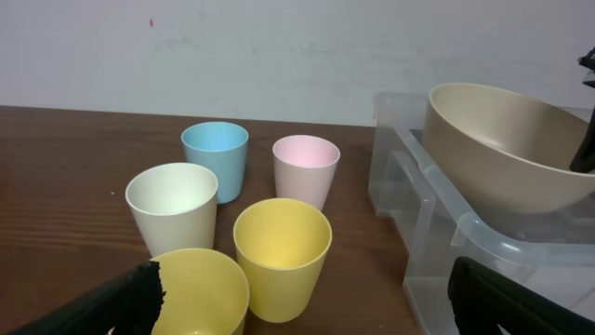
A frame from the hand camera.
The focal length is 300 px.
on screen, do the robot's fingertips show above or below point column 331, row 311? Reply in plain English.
In the photo, the robot's fingertips are above point column 331, row 311.
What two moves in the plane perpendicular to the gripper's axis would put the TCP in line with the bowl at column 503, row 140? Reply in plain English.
You'd move 24.0 centimetres to the right and 5.3 centimetres down.
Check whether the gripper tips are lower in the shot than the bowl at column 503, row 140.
Yes.
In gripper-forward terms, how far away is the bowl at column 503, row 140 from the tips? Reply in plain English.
26.1 centimetres or so.
